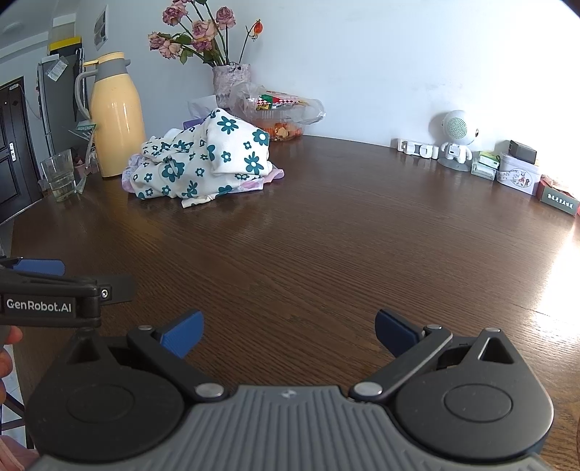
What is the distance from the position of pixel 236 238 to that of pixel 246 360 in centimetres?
14.9

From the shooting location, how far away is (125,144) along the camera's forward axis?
51.5 centimetres

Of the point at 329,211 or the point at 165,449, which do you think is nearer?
the point at 165,449

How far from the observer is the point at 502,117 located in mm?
412

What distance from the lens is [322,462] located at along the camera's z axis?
0.035 metres

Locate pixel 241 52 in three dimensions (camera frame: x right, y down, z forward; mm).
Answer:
(-162, -616, 680)

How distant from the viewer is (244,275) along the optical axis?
23.1 centimetres

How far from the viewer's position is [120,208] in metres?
0.374

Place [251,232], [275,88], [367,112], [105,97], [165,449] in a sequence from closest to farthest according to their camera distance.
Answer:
[165,449] < [251,232] < [105,97] < [367,112] < [275,88]

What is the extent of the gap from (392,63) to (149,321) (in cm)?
69.8

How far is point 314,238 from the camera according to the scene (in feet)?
0.903

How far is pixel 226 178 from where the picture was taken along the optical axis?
349 mm

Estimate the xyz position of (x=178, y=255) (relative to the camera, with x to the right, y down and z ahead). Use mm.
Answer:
(-116, 8, 259)

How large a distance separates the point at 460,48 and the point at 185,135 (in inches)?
24.47

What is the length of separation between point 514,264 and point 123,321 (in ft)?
1.261

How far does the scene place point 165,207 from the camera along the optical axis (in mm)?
360

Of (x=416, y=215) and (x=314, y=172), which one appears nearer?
(x=416, y=215)

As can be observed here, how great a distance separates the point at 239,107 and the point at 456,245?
60.0 cm

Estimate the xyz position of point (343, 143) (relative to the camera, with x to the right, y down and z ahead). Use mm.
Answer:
(131, -264, 647)

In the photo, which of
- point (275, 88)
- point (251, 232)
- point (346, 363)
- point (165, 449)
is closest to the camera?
point (165, 449)

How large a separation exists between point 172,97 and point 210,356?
124.8cm

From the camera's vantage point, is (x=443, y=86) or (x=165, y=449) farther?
(x=443, y=86)

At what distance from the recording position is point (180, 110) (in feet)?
3.349
